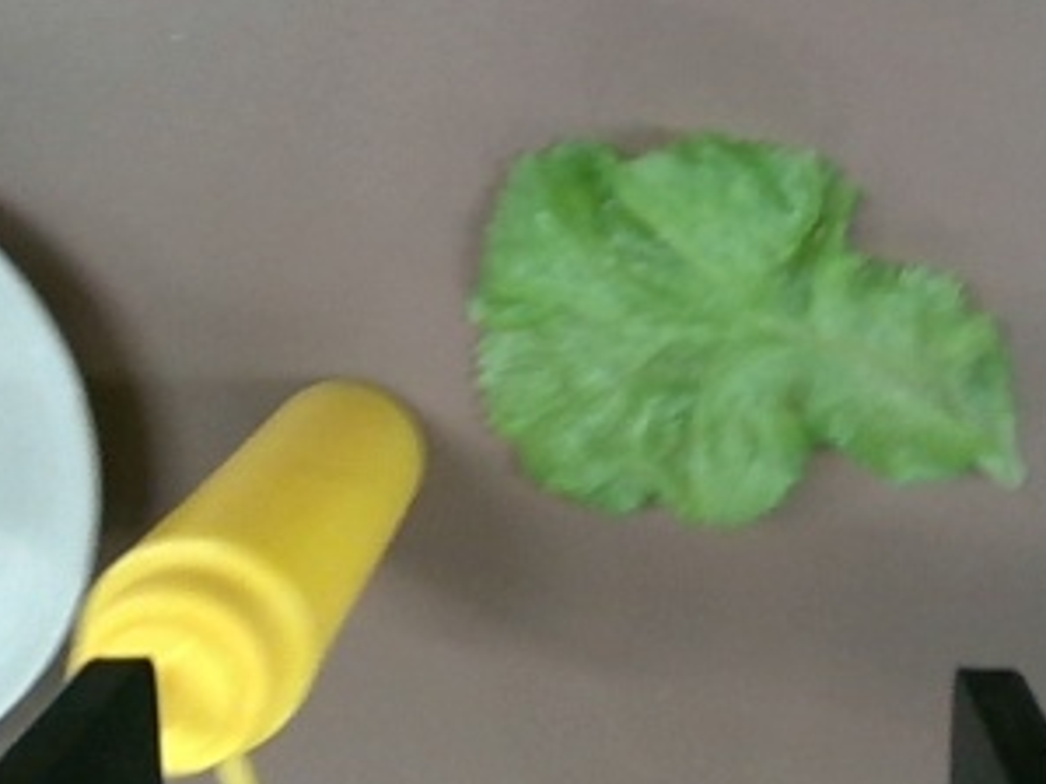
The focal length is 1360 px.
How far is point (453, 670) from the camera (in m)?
0.419
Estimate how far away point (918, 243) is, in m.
0.399
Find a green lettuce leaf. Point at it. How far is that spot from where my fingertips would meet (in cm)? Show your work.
Where the fingertips would meet: pixel (566, 698), depth ≈ 16.4 cm
Green lettuce leaf: pixel (690, 330), depth ≈ 38.9 cm
Ahead = object depth - fingertip depth = 38.9 - 16.4 = 22.5 cm
Right of the fingertips ≈ 2.1 cm
Down from the fingertips ≈ -2.4 cm
Distance = √(ahead² + right² + down²) = √(22.5² + 2.1² + (-2.4)²) = 22.7 cm
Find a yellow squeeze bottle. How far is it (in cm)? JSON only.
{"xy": [239, 586], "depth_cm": 27.2}
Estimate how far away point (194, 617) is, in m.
0.261
